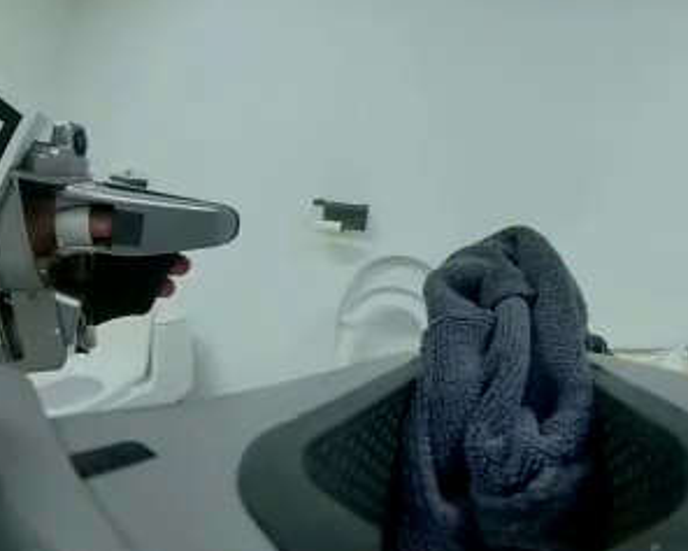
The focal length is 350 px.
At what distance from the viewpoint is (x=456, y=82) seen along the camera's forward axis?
1020 millimetres

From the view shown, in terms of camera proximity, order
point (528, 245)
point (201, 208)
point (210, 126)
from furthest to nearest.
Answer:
point (210, 126)
point (201, 208)
point (528, 245)

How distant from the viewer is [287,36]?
1.248 metres

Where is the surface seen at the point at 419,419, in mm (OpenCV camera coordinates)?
(18, 39, 95)

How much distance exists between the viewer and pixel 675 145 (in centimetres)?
74.0

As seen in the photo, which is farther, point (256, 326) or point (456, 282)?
point (256, 326)

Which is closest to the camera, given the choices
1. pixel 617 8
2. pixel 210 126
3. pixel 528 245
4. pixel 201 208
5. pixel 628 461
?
pixel 628 461

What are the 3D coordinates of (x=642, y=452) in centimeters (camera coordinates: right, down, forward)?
(5.9, 4.5, 5.8)

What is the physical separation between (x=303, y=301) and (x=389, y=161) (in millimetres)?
605

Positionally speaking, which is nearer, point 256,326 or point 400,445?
point 400,445

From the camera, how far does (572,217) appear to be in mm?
953

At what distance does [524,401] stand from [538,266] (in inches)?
1.53

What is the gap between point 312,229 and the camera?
1.336m

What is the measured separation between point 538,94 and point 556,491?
3.916 ft

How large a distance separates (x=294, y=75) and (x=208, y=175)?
0.538m

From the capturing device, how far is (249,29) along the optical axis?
1.313 m

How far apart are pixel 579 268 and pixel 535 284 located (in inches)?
44.26

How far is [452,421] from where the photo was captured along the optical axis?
3.52 inches

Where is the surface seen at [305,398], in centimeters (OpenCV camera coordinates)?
(-1.0, 2.9, 9.1)

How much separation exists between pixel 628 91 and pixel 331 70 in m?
1.090

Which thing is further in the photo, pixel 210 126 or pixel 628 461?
pixel 210 126

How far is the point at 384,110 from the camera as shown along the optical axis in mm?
1143

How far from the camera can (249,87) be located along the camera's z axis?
1.350m
